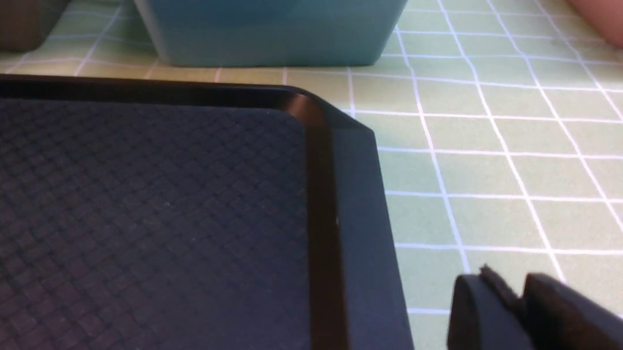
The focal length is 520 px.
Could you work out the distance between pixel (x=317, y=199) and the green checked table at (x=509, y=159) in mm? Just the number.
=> 129
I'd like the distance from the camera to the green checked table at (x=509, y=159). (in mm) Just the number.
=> 330
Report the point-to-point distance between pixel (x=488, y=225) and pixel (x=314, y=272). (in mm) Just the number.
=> 103
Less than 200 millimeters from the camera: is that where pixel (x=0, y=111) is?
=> nope
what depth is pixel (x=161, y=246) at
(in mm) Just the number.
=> 263
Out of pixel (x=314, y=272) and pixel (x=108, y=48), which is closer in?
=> pixel (x=314, y=272)
